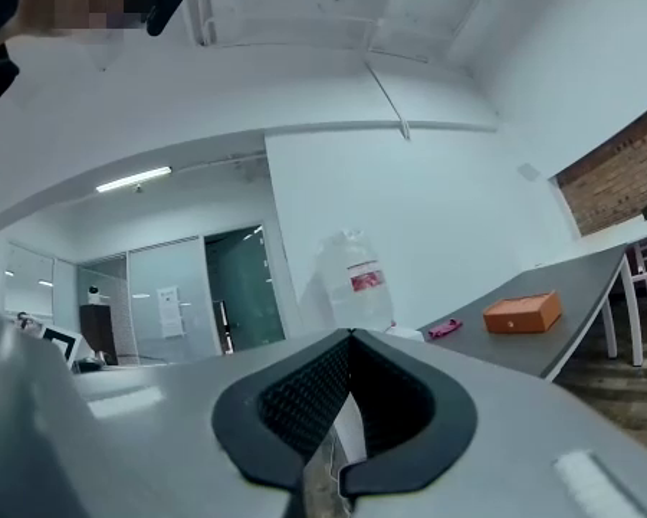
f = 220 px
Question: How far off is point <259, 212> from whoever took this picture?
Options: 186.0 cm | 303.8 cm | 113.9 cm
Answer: 303.8 cm

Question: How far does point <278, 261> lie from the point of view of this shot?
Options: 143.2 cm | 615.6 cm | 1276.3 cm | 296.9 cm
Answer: 296.9 cm

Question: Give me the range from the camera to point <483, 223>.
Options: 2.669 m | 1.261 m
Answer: 1.261 m

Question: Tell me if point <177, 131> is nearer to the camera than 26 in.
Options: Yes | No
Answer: No

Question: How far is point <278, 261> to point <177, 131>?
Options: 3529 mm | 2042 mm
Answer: 2042 mm

